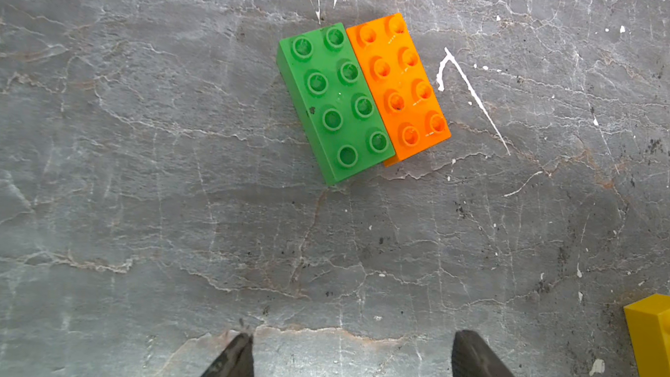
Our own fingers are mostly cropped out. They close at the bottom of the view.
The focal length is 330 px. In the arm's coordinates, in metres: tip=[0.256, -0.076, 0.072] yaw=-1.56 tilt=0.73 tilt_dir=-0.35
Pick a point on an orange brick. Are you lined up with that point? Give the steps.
Orange brick: at (401, 90)
Where the gripper would land if lowered vertically: (315, 315)
Offset right in the picture ≈ 0.035 m
Offset up in the picture ≈ 0.098 m
Picture right, in the arm's axes = (cos(yaw), sin(yaw)) = (cos(-1.56), sin(-1.56)) = (0.011, -1.000)
Picture up, in the arm's axes = (-sin(yaw), cos(yaw)) = (1.000, 0.011)
Move = offset right × picture right + offset up × picture up = 0.035 × (0.011, -1.000) + 0.098 × (1.000, 0.011) = (0.098, -0.034) m
Goal = tip + move = (0.256, -0.076) + (0.098, -0.034) = (0.354, -0.110) m
Length of the move = √(0.098² + (-0.034)²) = 0.104 m
Lined up (within 0.02 m)? 0.104 ≥ 0.02, so no
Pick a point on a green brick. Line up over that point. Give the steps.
Green brick: at (322, 74)
Where the gripper would land if lowered vertically: (315, 315)
Offset right in the picture ≈ -0.005 m (as if seen from straight overhead; perspective puts the point's pixel right of the landing spot)
Offset up in the picture ≈ 0.097 m
Picture right, in the arm's axes = (cos(yaw), sin(yaw)) = (cos(-1.56), sin(-1.56)) = (0.011, -1.000)
Picture up, in the arm's axes = (-sin(yaw), cos(yaw)) = (1.000, 0.011)
Move = offset right × picture right + offset up × picture up = -0.005 × (0.011, -1.000) + 0.097 × (1.000, 0.011) = (0.097, 0.006) m
Goal = tip + move = (0.256, -0.076) + (0.097, 0.006) = (0.353, -0.070) m
Length of the move = √(0.097² + 0.006²) = 0.097 m
Lined up to begin with (within 0.02 m)? 0.097 ≥ 0.02, so no
